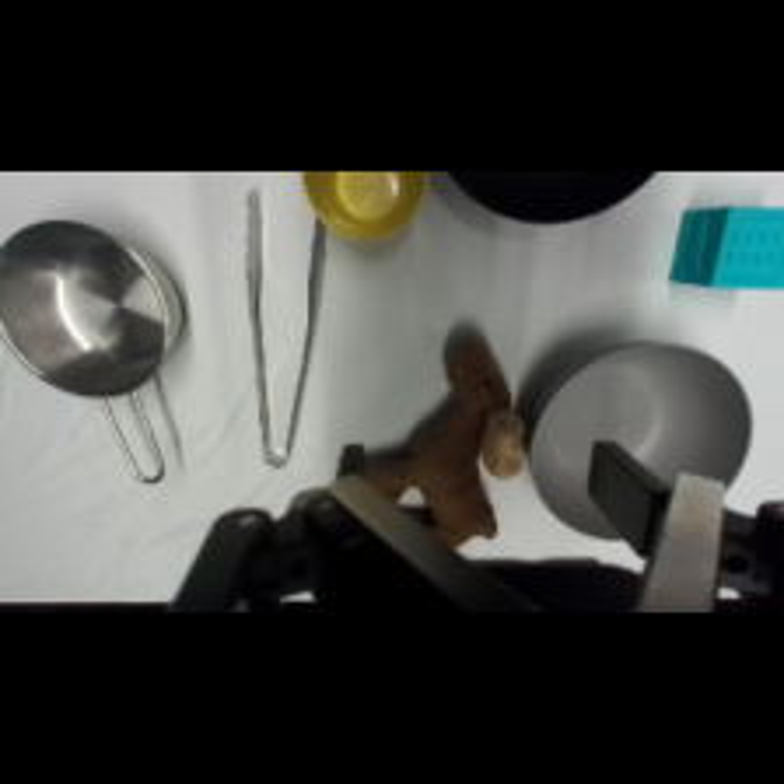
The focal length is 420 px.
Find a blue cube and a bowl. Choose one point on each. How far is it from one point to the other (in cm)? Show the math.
Blue cube: at (715, 250), depth ≈ 30.3 cm
Bowl: at (358, 204), depth ≈ 33.5 cm
Offset across the image ≈ 26.2 cm
Depth offset = 33.5 - 30.3 = 3.2 cm
Straight-line distance = √(offset across the image² + depth offset²) = √(26.2² + 3.2²) = 26.4 cm
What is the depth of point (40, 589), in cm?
46.6
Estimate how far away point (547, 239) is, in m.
0.345
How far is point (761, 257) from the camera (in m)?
0.300
